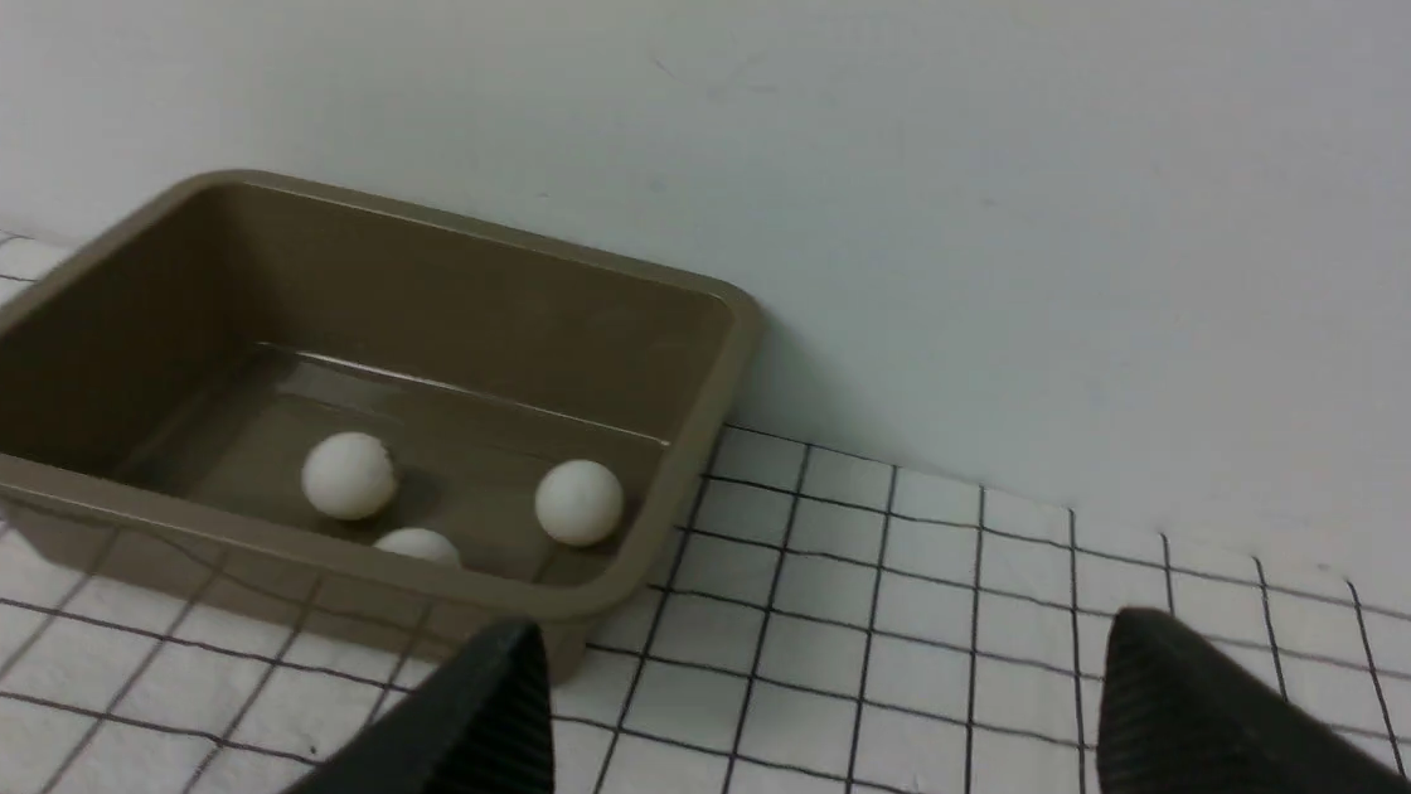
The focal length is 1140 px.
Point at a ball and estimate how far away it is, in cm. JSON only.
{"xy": [580, 489], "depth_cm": 51.6}
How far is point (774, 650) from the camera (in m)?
0.506
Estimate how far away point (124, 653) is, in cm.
46.2
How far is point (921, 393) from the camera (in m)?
0.583
